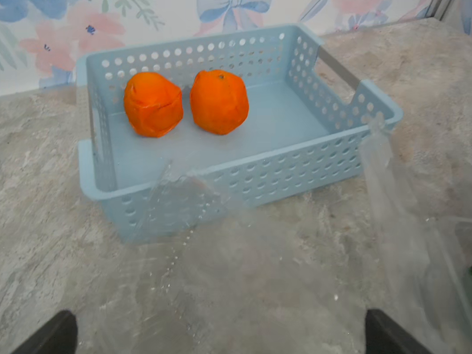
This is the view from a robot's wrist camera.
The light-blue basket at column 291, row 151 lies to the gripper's right.
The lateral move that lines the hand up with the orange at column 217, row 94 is 6mm to the left.
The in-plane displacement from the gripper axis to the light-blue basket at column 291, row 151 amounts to 60mm to the right and 30mm down.
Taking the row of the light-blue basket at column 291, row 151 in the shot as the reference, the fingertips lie below it.
